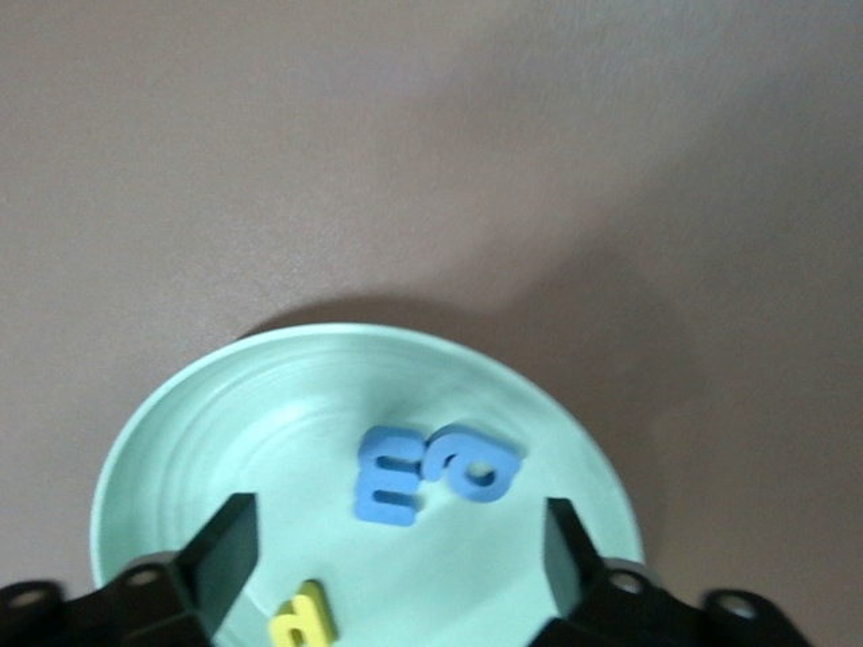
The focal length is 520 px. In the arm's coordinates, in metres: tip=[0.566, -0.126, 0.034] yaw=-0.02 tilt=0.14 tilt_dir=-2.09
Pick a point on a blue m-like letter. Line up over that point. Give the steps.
Blue m-like letter: at (387, 475)
Spot straight below the gripper: (413, 478)
Error right in the image ≈ -0.009 m
Error up in the image ≈ 0.001 m
Image right, in the arm's axes = (cos(yaw), sin(yaw)) = (cos(-0.02), sin(-0.02)) = (1.000, -0.020)
Image up, in the arm's axes = (-sin(yaw), cos(yaw)) = (0.020, 1.000)
Move = error right × image right + error up × image up = -0.009 × (1.000, -0.020) + 0.001 × (0.020, 1.000) = (-0.009, 0.001) m
Goal = tip + move = (0.566, -0.126) + (-0.009, 0.001) = (0.557, -0.125) m
Distance to move = √((-0.009)² + 0.001²) = 0.009 m
Lined up before the move (within 0.02 m)? 0.009 < 0.02, so yes
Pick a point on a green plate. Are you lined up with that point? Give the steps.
Green plate: at (204, 419)
Spot straight below the gripper: (413, 478)
Error right in the image ≈ -0.078 m
Error up in the image ≈ 0.021 m
Image right, in the arm's axes = (cos(yaw), sin(yaw)) = (cos(-0.02), sin(-0.02)) = (1.000, -0.020)
Image up, in the arm's axes = (-sin(yaw), cos(yaw)) = (0.020, 1.000)
Move = error right × image right + error up × image up = -0.078 × (1.000, -0.020) + 0.021 × (0.020, 1.000) = (-0.078, 0.023) m
Goal = tip + move = (0.566, -0.126) + (-0.078, 0.023) = (0.488, -0.103) m
Distance to move = √((-0.078)² + 0.023²) = 0.081 m
Lined up (within 0.02 m)? 0.081 ≥ 0.02, so no
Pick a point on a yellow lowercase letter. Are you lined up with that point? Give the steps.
Yellow lowercase letter: at (304, 622)
Spot straight below the gripper: (413, 478)
Error right in the image ≈ -0.047 m
Error up in the image ≈ -0.067 m
Image right, in the arm's axes = (cos(yaw), sin(yaw)) = (cos(-0.02), sin(-0.02)) = (1.000, -0.020)
Image up, in the arm's axes = (-sin(yaw), cos(yaw)) = (0.020, 1.000)
Move = error right × image right + error up × image up = -0.047 × (1.000, -0.020) + (-0.067) × (0.020, 1.000) = (-0.048, -0.066) m
Goal = tip + move = (0.566, -0.126) + (-0.048, -0.066) = (0.518, -0.192) m
Distance to move = √((-0.048)² + (-0.066)²) = 0.082 m
Lined up (within 0.02 m)? 0.082 ≥ 0.02, so no
